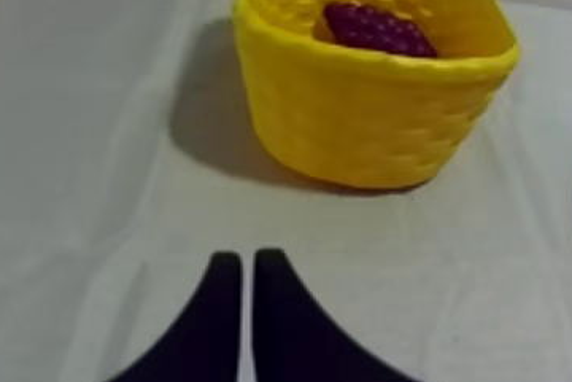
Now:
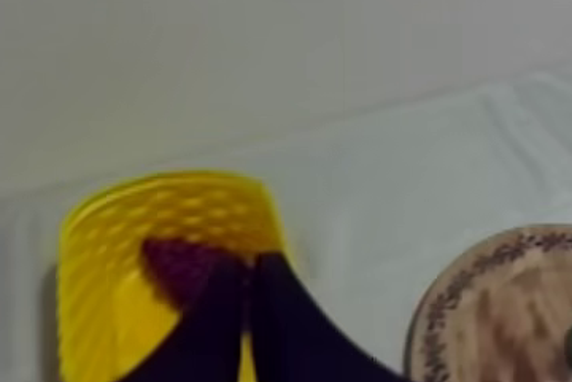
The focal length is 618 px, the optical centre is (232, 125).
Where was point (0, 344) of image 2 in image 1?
[129, 65]
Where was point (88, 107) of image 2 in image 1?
out of view
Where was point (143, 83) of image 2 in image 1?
out of view
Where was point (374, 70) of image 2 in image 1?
out of view
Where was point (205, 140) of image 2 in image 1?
out of view
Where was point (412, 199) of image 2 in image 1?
out of view
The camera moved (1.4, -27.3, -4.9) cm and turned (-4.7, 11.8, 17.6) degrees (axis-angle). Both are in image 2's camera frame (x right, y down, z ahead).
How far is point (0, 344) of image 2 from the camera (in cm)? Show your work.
Same point in image 1: (129, 65)
Lens distortion: too large to triangulate
Depth by eye ~ 56.7 cm
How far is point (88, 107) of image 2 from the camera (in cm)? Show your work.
Same point in image 1: out of view, so can't triangulate
Depth by eye ~ 65.8 cm
